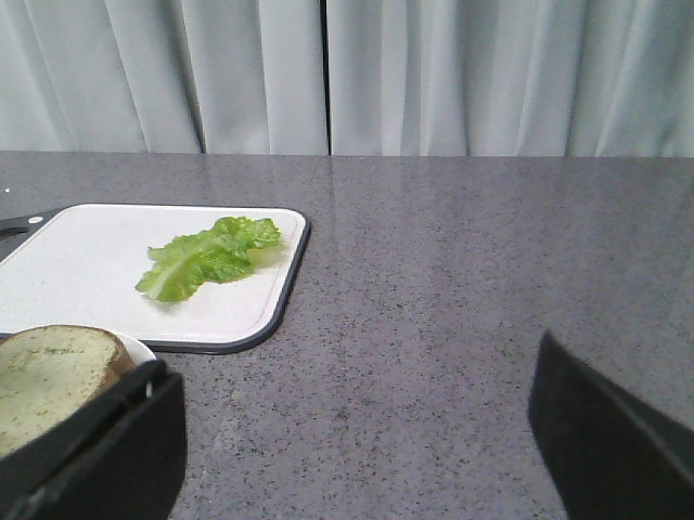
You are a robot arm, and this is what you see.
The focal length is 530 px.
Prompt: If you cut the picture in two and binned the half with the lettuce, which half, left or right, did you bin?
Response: left

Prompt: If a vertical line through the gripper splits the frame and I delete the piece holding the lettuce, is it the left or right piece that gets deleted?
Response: left

